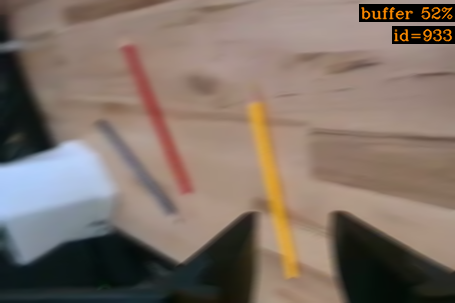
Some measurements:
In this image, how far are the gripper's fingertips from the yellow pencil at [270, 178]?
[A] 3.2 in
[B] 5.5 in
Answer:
B
